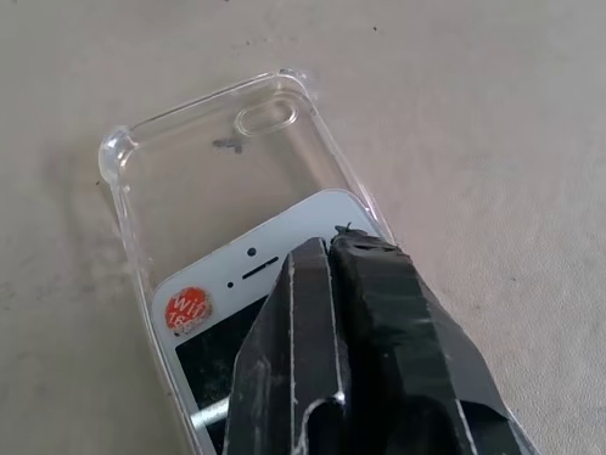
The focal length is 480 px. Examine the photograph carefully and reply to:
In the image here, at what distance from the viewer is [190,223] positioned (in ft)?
0.410

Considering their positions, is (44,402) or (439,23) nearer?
(44,402)

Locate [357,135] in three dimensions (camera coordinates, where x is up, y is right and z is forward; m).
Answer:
(0.025, 0.015, 0.131)

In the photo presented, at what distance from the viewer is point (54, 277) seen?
0.122m

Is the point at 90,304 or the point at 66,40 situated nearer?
the point at 90,304

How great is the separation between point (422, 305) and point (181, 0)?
133 millimetres

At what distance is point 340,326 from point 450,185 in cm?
6.9

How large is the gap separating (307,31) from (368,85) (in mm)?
27

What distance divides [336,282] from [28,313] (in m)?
0.086

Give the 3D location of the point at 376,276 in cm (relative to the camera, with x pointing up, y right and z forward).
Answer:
(-0.7, 1.1, 7.2)

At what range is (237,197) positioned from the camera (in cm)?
12.7

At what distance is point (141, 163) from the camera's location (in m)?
0.131

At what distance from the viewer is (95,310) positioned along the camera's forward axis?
11.8 centimetres

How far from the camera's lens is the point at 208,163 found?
0.427 feet

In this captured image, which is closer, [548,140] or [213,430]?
[213,430]

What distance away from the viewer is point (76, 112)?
0.139 metres

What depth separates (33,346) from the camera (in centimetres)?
11.5

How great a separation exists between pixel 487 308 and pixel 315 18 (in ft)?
0.318

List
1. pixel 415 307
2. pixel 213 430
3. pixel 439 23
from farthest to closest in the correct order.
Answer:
1. pixel 439 23
2. pixel 213 430
3. pixel 415 307

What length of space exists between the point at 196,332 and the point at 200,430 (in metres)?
0.019

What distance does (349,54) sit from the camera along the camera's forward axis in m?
0.140

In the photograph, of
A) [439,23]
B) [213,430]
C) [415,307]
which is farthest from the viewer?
[439,23]

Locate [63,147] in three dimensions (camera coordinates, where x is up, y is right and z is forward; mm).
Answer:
(23, -69, 135)
